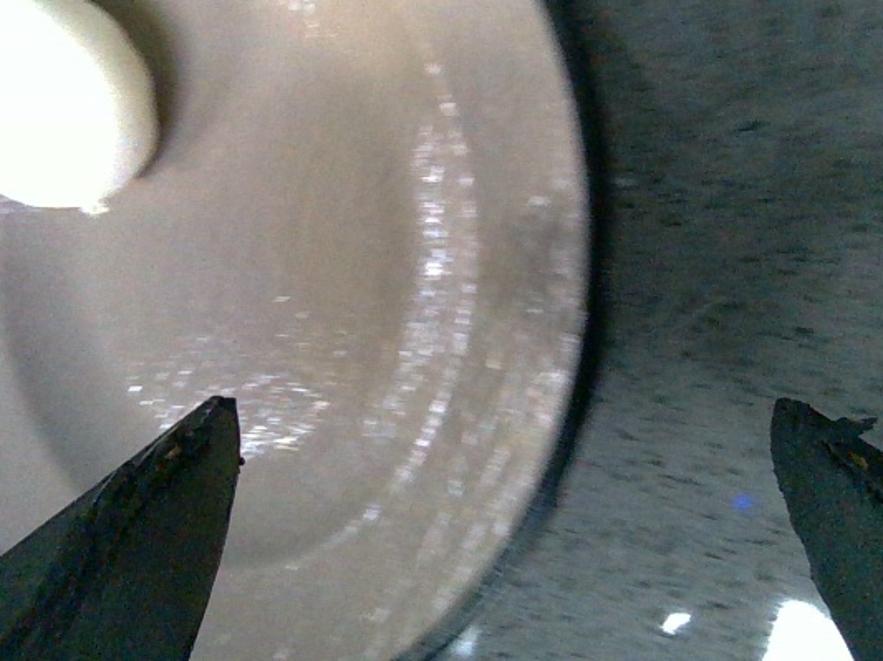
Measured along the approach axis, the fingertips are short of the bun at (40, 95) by 10 centimeters.
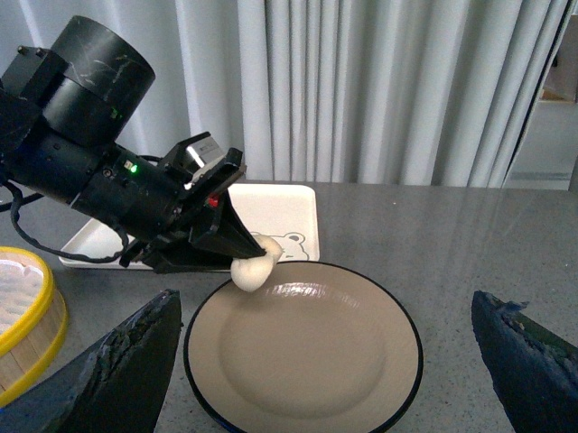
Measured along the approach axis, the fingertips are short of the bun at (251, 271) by 20 centimeters.
